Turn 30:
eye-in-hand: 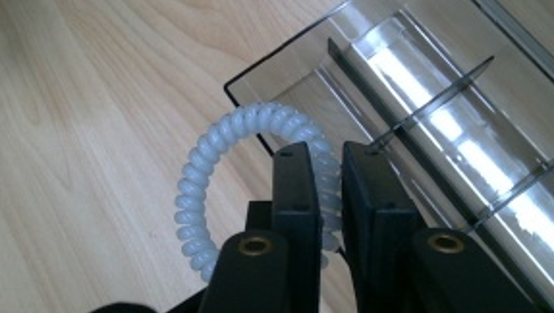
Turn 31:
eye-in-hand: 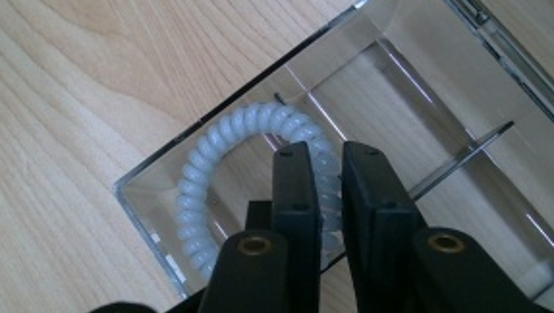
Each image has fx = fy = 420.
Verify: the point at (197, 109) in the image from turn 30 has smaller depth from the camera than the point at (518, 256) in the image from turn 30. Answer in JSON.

{"estimate": false}

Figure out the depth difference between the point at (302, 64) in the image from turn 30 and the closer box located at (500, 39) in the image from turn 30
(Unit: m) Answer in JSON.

{"estimate_m": 0.034}

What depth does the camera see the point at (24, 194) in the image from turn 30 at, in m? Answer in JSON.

{"estimate_m": 0.254}

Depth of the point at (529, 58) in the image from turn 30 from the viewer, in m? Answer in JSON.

{"estimate_m": 0.184}

